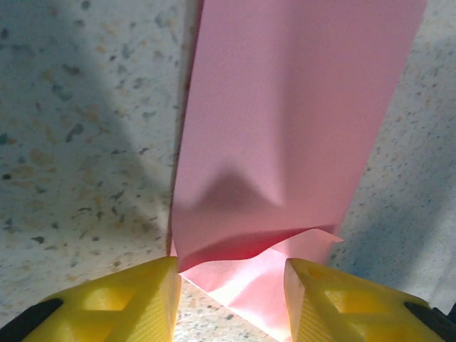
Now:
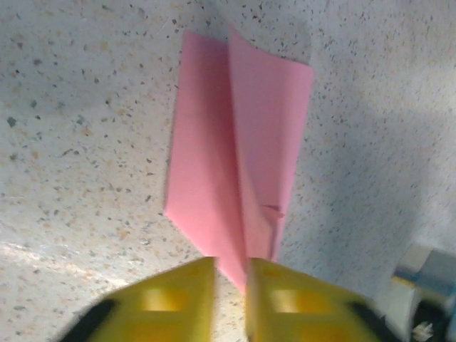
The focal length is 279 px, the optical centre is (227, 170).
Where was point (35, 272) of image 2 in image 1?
out of view
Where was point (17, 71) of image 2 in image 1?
out of view
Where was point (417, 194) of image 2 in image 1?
[454, 172]
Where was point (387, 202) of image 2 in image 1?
[416, 194]
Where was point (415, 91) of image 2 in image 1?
out of view
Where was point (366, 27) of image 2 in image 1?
out of view
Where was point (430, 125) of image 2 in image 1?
out of view
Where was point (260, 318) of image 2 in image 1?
on the gripper
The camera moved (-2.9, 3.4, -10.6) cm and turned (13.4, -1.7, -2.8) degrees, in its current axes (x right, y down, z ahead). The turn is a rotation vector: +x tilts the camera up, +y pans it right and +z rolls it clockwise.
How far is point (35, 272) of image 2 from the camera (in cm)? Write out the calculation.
Same point in image 1: out of view, so can't triangulate
Depth ≈ 13.9 cm
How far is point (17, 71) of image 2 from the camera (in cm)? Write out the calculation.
Same point in image 1: out of view, so can't triangulate
Depth ≈ 11.9 cm
